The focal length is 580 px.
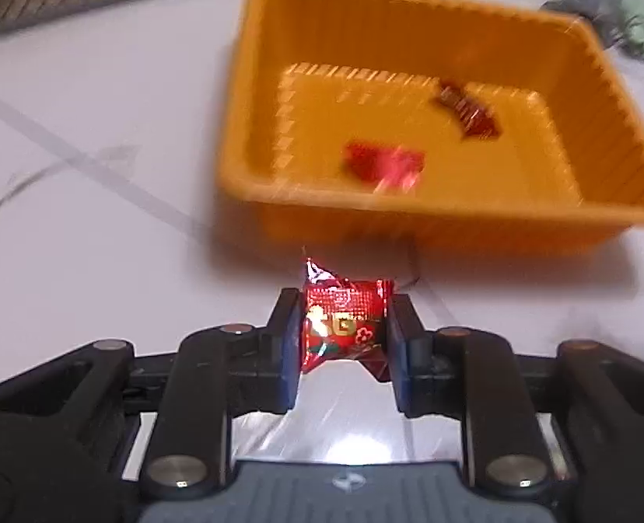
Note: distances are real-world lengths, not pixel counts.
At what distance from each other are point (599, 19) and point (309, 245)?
1.271 feet

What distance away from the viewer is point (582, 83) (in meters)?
0.399

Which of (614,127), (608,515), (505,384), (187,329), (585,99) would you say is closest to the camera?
(608,515)

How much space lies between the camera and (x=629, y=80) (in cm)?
49.4

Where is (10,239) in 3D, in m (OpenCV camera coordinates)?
(-0.184, -0.006, 0.309)

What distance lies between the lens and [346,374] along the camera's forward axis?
0.298m

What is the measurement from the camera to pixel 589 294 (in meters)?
0.345

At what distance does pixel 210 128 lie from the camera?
381 millimetres

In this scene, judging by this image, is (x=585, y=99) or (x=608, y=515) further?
(x=585, y=99)

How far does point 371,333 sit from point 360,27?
0.325 m

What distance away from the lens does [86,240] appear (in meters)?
0.318

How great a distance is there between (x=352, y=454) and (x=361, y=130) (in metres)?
0.223

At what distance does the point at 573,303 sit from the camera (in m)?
0.339

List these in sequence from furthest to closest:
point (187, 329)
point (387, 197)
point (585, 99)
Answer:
point (585, 99)
point (187, 329)
point (387, 197)

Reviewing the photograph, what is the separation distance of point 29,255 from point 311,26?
0.839 ft

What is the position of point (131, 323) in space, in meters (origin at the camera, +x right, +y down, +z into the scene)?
(-0.100, 0.035, 0.295)

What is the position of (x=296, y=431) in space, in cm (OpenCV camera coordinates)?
(-1.3, 8.4, 27.7)

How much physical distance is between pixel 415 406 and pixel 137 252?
249 millimetres

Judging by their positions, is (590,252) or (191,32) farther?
(191,32)

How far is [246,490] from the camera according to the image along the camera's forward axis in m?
0.063

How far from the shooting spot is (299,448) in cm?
27.2

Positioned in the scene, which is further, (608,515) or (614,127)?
(614,127)

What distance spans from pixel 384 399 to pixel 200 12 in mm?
351
